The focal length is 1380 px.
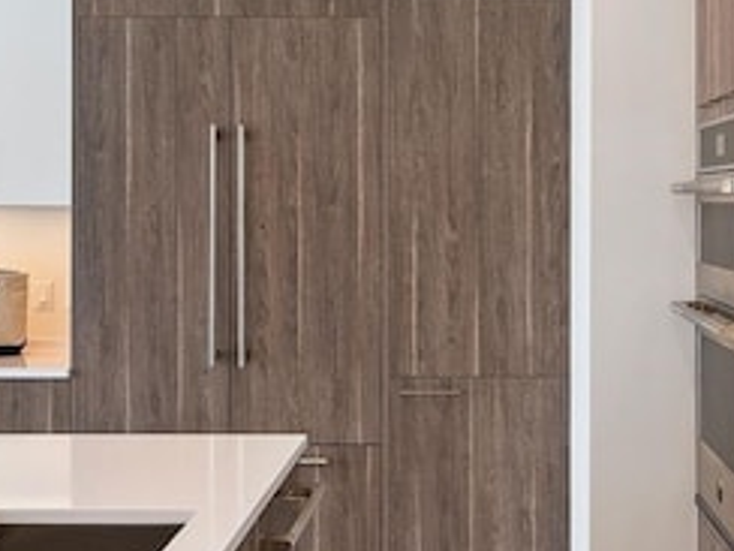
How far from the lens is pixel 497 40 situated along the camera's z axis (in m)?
4.67

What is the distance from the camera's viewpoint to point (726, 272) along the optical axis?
3505 millimetres

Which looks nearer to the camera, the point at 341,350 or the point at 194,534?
the point at 194,534

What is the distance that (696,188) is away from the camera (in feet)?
12.2

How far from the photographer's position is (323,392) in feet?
15.5

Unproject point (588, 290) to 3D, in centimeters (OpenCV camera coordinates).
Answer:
(64, 4, 401)

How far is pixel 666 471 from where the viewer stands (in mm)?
3969

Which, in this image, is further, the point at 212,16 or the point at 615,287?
the point at 212,16

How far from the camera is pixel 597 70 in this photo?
13.0 feet

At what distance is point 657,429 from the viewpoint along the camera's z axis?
13.0ft

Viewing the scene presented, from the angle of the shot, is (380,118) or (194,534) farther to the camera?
(380,118)

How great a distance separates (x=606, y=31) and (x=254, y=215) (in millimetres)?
1408

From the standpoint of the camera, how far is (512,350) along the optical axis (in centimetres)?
471

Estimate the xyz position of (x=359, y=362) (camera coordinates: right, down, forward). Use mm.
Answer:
(-25, 297, 4720)

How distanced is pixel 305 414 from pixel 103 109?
4.08 ft

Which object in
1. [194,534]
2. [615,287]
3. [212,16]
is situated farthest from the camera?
[212,16]

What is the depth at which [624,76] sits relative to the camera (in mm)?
3968

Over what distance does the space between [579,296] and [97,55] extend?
71.6 inches

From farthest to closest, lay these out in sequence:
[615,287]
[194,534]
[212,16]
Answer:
1. [212,16]
2. [615,287]
3. [194,534]

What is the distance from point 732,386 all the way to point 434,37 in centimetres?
180

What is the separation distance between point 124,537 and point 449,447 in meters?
2.38

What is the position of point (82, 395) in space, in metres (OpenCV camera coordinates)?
(-0.96, 0.41, 4.72)

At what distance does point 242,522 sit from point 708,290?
1.85m
